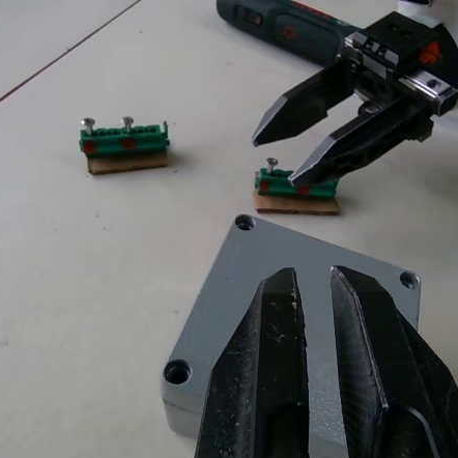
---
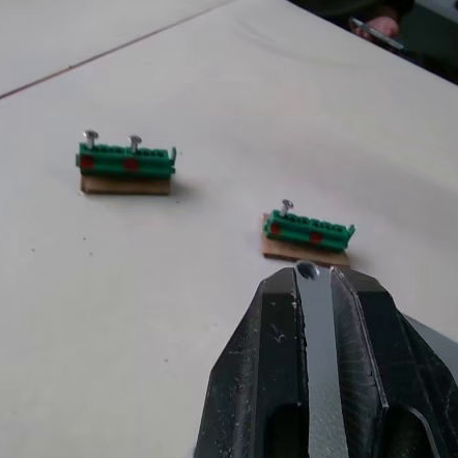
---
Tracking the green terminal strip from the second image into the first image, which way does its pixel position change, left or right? left
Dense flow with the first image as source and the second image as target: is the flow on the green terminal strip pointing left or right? right
